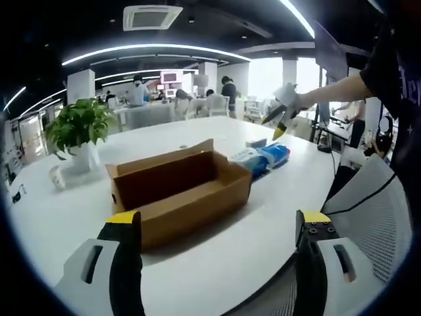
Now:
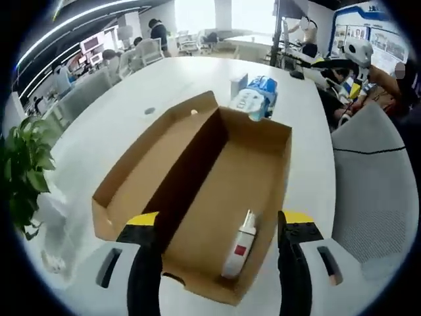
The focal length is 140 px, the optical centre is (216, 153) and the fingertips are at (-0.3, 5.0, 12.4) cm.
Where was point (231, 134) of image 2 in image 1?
[219, 175]
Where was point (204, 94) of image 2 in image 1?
[209, 140]
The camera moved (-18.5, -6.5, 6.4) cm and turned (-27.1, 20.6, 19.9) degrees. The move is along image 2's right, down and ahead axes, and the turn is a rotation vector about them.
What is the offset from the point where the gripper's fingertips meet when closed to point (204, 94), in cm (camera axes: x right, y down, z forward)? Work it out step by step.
Match in image 1: (209, 140)
Lens distortion: small
Corrected for the turn = (209, 140) rotated by (27.1, -20.6, -19.9) degrees = (129, 74)
Shift in x = 129 - 204 = -75 px
Pixels from centre = 129 - 216 = -87 px
Depth = (focal length × move right - pixels from centre × move ahead) / shift = (140 × (-18.5) - (-87) × 6.4) / (-75) = (-2590 - (-556.8)) / (-75) = -2033.2 / (-75) = 27.1 cm
Right of the camera ≈ -2.4 cm
Down from the camera ≈ -12.1 cm
Offset = (right, down, depth) - fingertips = (-2.4, -12.1, 27.1) - (-0.3, 5.0, 12.4) = (-2.1, -17.1, 14.7) cm
Would the fingertips close on that exact spot? no
